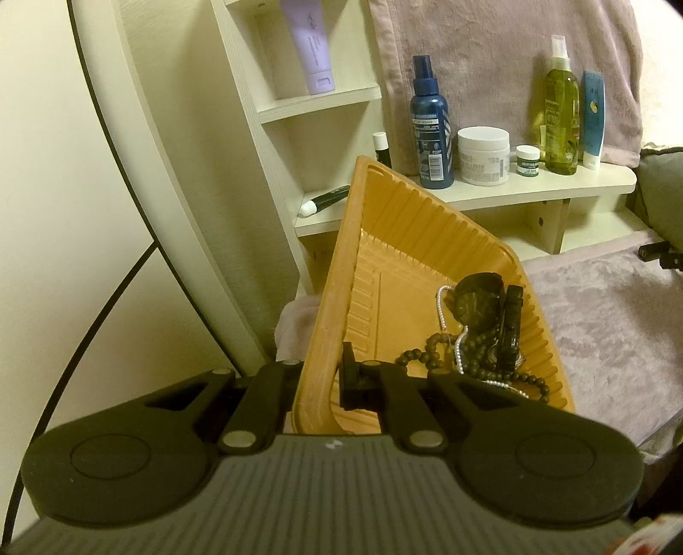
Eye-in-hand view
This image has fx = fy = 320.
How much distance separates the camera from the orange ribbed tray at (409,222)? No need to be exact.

288 millimetres

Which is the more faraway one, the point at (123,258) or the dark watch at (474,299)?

the point at (123,258)

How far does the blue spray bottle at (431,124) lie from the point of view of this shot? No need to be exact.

293 millimetres

